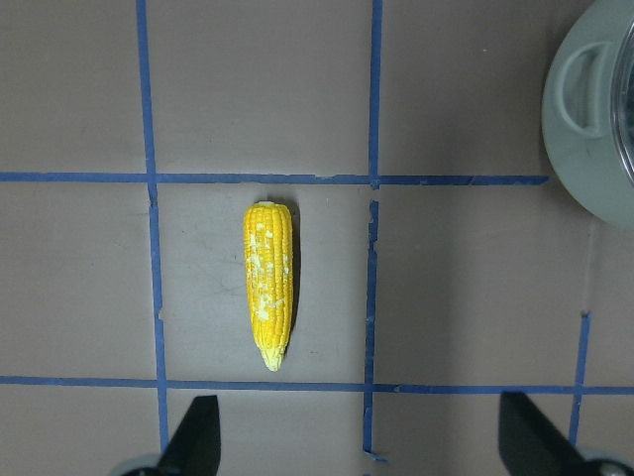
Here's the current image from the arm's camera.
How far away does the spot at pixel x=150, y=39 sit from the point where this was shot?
47.2cm, roughly.
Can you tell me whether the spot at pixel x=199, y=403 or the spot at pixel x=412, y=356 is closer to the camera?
the spot at pixel x=199, y=403
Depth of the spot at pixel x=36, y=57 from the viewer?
Roughly 47.7cm.
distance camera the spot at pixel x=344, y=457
The depth is 54.9cm.
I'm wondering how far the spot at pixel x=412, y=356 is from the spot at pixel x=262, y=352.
roughly 17.1cm
